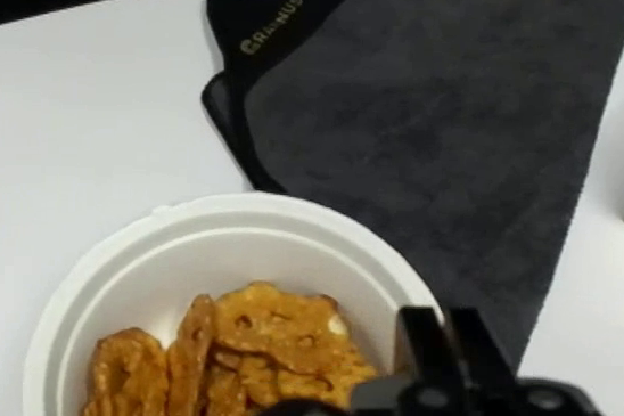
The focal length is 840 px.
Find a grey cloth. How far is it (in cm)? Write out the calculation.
Location: (407, 96)
Edges: (208, 20), (595, 134)
Size in pixels = sqrt((595 - 208)^2 + (134 - 20)^2) = 403 px
Physical size ≈ 20.8 cm
Depth = focal length * physical size / size in pixels = 840 * 20.8 / 403 = 43.4 cm
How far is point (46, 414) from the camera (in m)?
0.291
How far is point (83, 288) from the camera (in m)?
0.309
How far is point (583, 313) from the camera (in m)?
0.382
